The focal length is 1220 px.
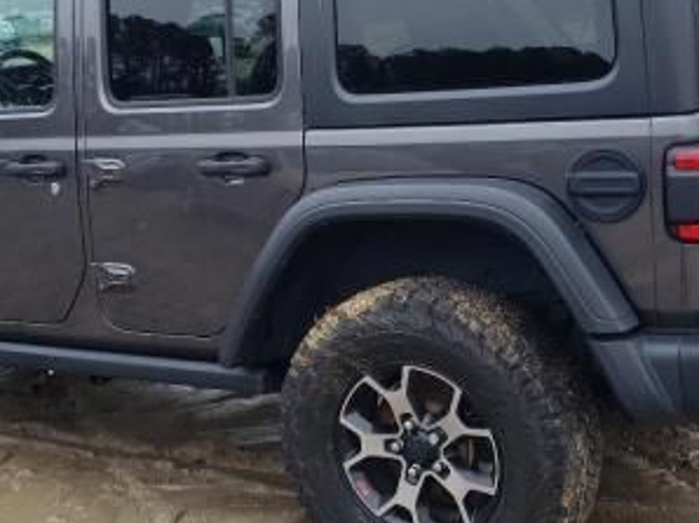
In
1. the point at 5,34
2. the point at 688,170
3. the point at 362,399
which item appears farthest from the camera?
the point at 5,34

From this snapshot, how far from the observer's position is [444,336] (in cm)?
323

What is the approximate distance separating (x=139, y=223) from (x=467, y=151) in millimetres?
1171

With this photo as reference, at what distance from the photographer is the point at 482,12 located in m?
3.23

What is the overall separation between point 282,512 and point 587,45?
1896mm

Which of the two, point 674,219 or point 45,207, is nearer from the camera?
point 674,219

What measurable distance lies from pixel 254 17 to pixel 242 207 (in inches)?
22.3

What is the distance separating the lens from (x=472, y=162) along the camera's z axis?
3212mm

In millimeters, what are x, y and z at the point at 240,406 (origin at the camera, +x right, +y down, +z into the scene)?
(-456, 605, 5122)

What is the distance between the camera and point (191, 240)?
3.75 m

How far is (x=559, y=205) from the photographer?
3.12 meters

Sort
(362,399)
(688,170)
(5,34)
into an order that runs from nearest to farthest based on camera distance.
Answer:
(688,170) < (362,399) < (5,34)

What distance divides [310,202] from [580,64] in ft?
2.72

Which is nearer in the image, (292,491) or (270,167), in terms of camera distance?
(270,167)

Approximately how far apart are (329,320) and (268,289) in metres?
0.22

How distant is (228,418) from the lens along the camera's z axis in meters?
4.98

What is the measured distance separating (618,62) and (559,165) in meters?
0.29

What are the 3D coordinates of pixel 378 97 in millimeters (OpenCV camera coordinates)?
(81, -455, 3365)

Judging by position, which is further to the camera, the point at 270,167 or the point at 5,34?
the point at 5,34

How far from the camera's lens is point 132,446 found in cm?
472

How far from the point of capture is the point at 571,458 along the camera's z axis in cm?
315

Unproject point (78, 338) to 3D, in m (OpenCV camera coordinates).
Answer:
(-0.91, 0.26, 4.12)

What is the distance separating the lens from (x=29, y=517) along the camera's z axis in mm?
4138
